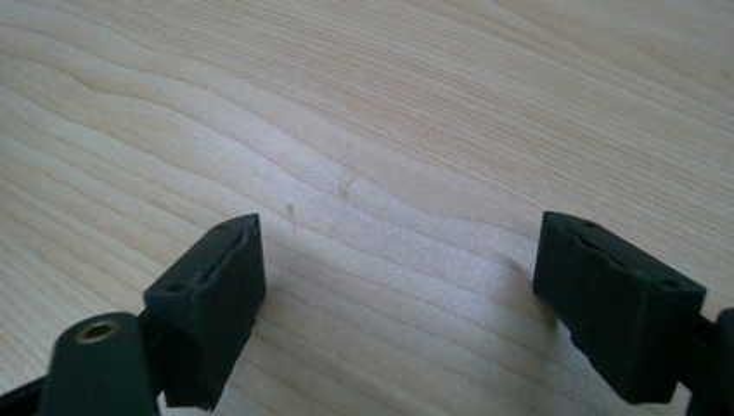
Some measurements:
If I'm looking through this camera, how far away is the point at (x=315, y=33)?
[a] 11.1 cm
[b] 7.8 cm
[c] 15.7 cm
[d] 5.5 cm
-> c
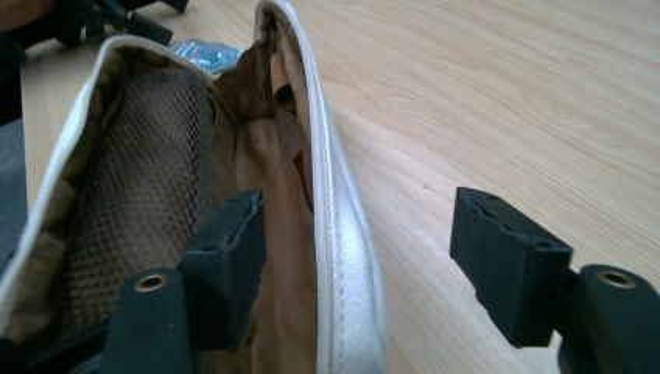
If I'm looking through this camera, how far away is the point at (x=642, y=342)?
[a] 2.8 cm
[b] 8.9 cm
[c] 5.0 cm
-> c
